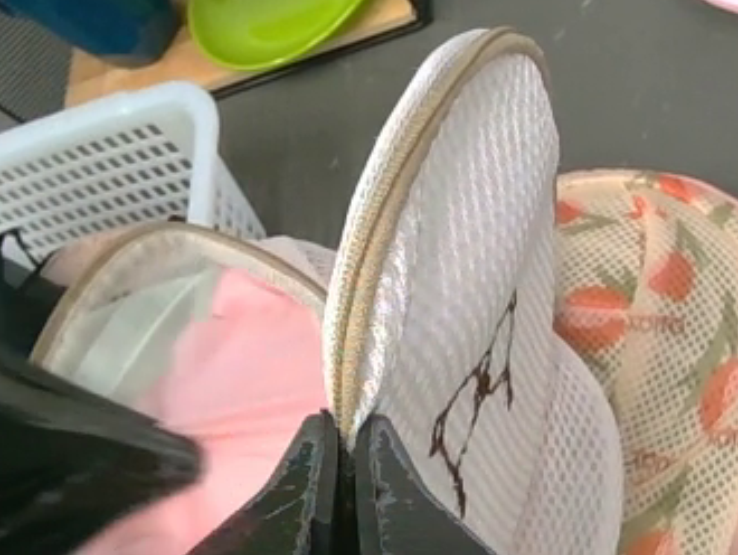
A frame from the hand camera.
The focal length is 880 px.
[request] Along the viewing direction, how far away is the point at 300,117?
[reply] 546 millimetres
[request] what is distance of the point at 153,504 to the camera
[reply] 250 millimetres
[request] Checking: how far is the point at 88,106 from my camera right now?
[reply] 476 millimetres
